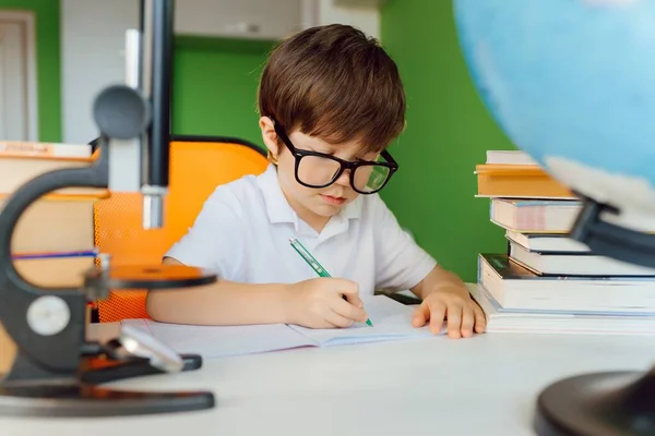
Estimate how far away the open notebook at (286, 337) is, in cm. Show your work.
Endpoints: (122, 321), (433, 335)
Real size ~ 31.8 cm
Size in the image = sqrt((433 - 122)**2 + (335 - 321)**2) = 311 px
Focal length ~ 640 px
Depth = focal length * real size / size in the image = 640 * 31.8 / 311 = 65.4 cm
